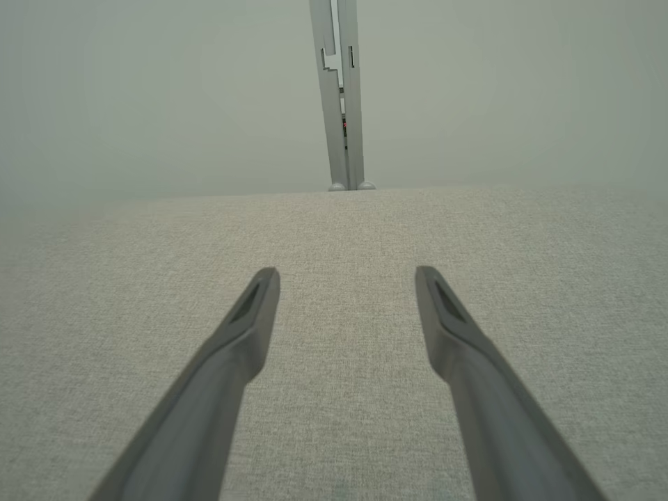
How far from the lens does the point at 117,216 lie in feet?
1.38

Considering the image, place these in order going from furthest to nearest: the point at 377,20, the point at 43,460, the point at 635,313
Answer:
the point at 377,20 → the point at 635,313 → the point at 43,460

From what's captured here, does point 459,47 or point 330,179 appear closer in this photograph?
point 459,47

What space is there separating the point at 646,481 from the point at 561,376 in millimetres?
58

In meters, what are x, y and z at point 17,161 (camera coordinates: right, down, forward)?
(-0.738, -0.208, 0.777)

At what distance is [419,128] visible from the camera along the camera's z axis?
64.3cm

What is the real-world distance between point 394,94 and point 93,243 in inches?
20.54

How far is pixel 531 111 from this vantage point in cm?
59.9

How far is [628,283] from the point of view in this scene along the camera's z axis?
0.828ft

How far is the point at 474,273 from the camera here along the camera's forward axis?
27.1cm

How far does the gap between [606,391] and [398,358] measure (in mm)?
114

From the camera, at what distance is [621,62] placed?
1.756 ft

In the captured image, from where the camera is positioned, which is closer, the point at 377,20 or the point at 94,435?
the point at 94,435

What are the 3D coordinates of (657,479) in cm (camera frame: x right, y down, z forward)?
(14.7, 10.5, 14.8)

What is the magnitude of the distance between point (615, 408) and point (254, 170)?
0.69m

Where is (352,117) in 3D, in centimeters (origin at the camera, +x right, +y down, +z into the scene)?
(3.6, -25.2, 64.9)

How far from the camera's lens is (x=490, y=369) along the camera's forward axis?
7.1 centimetres

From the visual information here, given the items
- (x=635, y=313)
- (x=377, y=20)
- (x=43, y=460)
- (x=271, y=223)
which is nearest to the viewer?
(x=43, y=460)

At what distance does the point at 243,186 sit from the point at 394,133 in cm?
33.9

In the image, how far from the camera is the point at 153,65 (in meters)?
0.63

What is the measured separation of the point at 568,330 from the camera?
220 mm

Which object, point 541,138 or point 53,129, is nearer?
point 541,138

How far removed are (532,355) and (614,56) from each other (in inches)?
23.61
